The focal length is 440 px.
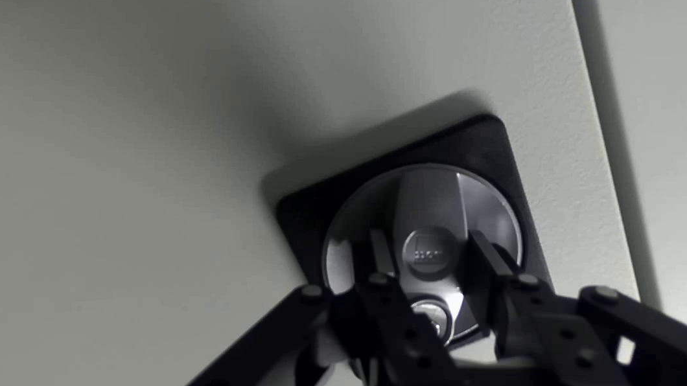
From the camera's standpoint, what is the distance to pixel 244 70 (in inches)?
5.52

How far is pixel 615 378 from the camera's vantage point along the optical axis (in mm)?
82

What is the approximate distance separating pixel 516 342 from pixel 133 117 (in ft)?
0.430

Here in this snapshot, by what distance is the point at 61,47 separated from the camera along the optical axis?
13.6 centimetres

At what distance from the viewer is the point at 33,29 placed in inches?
5.26

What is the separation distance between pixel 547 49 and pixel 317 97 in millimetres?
75

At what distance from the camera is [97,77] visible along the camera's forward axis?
139 millimetres

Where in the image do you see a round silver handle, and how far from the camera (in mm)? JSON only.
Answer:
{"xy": [430, 252], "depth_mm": 155}

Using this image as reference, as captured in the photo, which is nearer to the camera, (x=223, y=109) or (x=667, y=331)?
(x=667, y=331)

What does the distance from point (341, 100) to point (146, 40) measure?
0.062m

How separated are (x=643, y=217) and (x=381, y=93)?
0.107 m

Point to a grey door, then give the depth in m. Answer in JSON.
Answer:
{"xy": [124, 164], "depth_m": 0.147}

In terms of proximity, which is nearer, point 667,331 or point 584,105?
point 667,331

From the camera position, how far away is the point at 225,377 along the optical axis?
0.087 m

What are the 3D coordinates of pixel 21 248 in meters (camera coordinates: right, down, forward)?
(-0.113, 0.020, 0.154)

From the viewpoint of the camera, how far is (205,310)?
165 mm

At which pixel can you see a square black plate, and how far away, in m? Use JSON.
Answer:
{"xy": [474, 143], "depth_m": 0.148}

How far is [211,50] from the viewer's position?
0.453 ft

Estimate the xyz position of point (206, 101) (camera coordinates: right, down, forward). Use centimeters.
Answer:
(-4.4, -2.9, 14.2)
